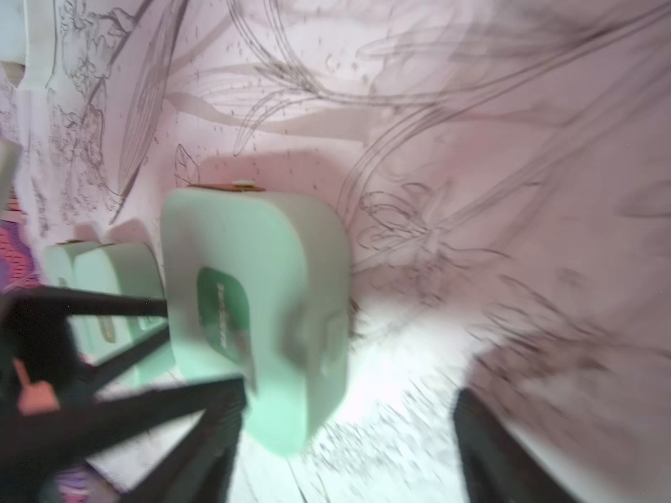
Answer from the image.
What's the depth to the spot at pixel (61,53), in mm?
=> 279
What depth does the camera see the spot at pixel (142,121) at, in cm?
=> 20.6
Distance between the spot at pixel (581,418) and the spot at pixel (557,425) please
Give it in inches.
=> 0.3
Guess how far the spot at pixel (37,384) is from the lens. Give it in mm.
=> 151
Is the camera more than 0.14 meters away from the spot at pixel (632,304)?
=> no
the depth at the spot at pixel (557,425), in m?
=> 0.084
